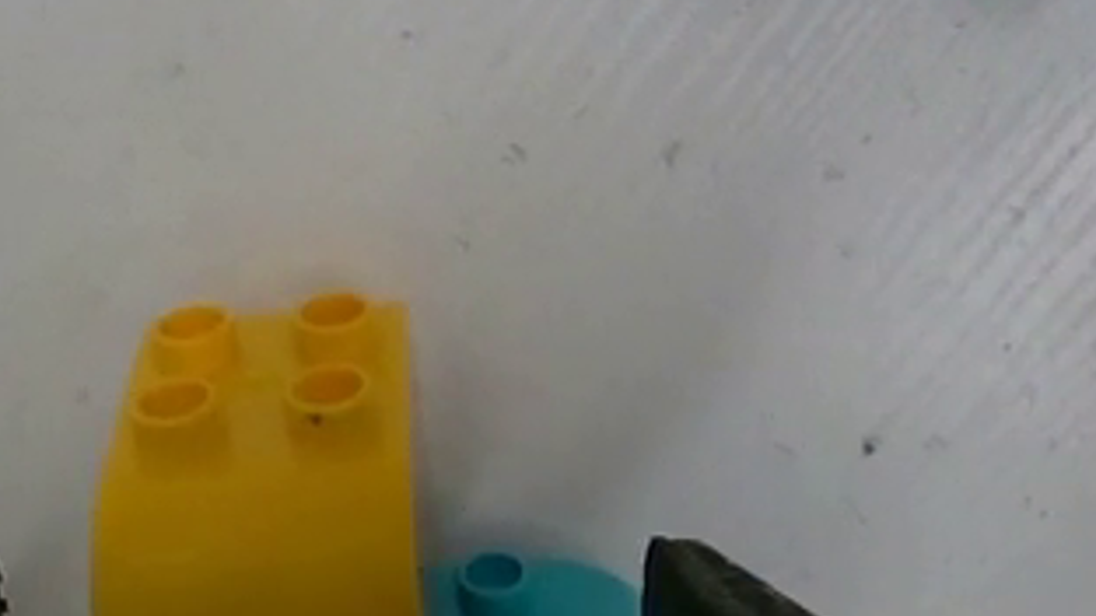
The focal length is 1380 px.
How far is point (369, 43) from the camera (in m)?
0.173
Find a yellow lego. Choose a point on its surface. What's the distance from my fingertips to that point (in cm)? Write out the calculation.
Where the fingertips would meet: pixel (309, 568), depth ≈ 14.9 cm
Yellow lego: pixel (257, 600), depth ≈ 13.2 cm
Ahead = object depth − fingertip depth = 13.2 − 14.9 = -1.7 cm
Right of the fingertips ≈ -0.4 cm
Down from the fingertips ≈ 0.1 cm
Distance = √(ahead² + right² + down²) = √((-1.7)² + (-0.4)² + 0.1²) = 1.7 cm
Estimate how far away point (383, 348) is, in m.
0.153
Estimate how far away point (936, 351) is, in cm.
18.2
